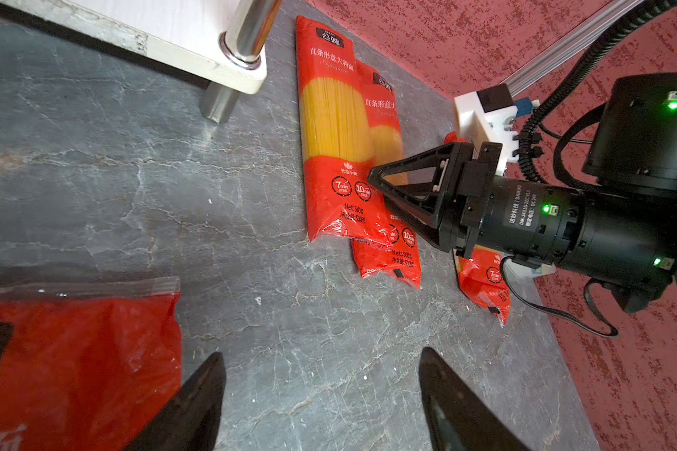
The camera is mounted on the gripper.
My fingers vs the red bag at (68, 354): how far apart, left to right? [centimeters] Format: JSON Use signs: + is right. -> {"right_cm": -10.3}
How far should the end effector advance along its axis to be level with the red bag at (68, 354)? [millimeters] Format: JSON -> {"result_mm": 13}
